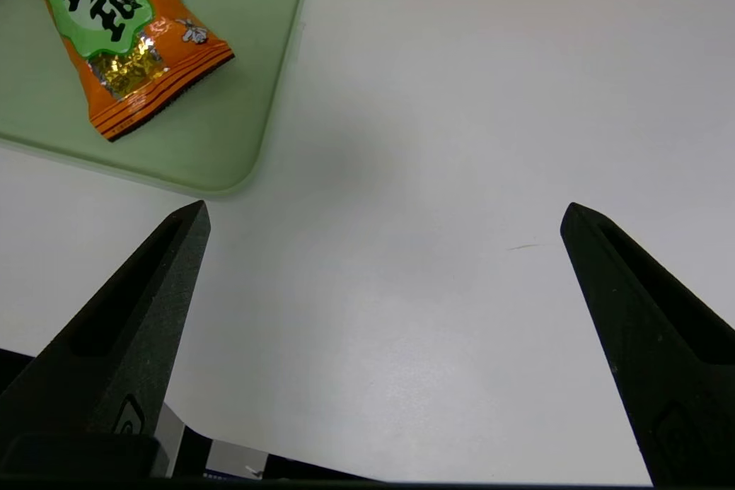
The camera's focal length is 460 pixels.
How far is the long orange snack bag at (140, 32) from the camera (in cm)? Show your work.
Real size ≈ 8.4 cm
Edges: (72, 61), (189, 12)
Size in the image = √((189 − 72)² + (61 − 12)²) = 127 px
Depth = focal length × real size / size in the image = 460 × 8.4 / 127 = 30.4 cm
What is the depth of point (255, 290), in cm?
33.0
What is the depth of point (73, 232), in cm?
32.9
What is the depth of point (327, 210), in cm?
33.3
